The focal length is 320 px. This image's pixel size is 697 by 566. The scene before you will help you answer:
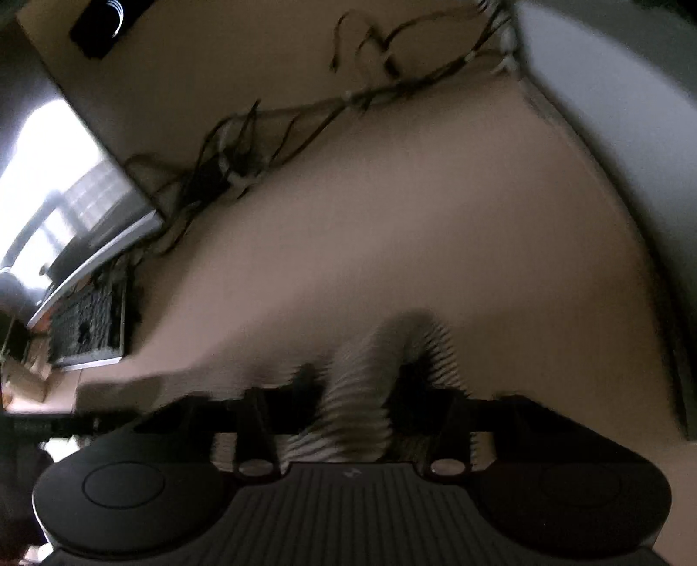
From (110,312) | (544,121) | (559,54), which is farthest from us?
(110,312)

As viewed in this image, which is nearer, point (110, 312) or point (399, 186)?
point (399, 186)

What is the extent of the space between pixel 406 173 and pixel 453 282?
12.6 cm

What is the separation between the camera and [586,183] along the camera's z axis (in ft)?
0.64

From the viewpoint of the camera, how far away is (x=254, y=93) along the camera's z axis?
34.8 centimetres

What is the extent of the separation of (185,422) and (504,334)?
0.17 m

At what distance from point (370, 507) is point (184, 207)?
0.50m

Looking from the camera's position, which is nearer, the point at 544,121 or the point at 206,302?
the point at 544,121

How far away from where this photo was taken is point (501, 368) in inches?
6.64

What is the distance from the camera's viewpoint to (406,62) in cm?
30.6

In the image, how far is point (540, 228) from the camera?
0.20 m

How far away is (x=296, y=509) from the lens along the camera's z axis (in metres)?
0.05

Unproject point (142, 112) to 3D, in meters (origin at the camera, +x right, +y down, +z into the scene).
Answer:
(-0.307, -0.270, 0.349)

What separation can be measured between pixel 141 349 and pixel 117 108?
0.36 metres

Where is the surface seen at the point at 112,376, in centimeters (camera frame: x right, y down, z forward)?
(-32.4, 10.7, 34.5)

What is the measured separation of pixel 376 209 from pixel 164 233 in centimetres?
36.7

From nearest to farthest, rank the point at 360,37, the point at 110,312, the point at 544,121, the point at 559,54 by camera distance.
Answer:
the point at 559,54, the point at 544,121, the point at 360,37, the point at 110,312

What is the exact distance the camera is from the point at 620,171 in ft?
0.49

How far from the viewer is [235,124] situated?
1.122 ft

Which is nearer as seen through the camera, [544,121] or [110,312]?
[544,121]

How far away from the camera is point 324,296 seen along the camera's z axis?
251mm

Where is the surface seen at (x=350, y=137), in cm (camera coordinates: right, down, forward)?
(-0.3, -18.4, 34.7)

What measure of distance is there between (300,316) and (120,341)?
278mm
